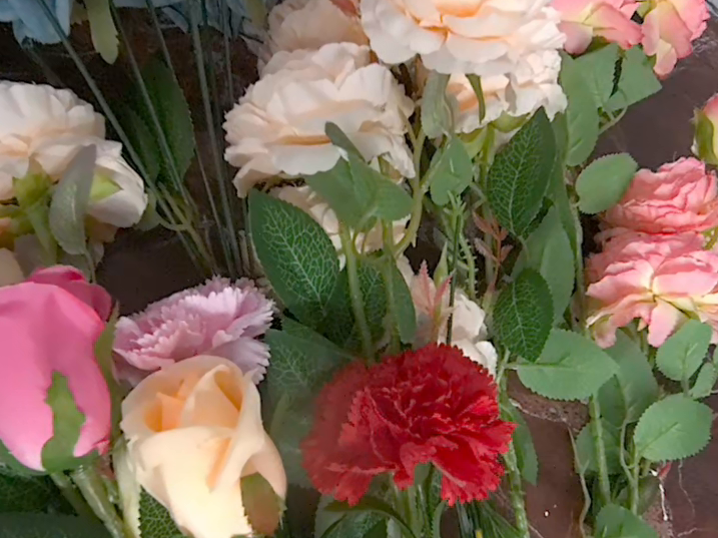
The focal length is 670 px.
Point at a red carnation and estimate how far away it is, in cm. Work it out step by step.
Location: (408, 412)
Edges: (314, 423), (514, 425)
Apparent size = √((514 − 314)² + (425 − 423)²) = 200 px
Physical size ≈ 6.9 cm
Depth = focal length × physical size / apparent size = 670 × 6.9 / 200 = 23.1 cm
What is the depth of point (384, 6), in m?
0.210
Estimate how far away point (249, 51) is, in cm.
30.8
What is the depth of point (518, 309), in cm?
29.2
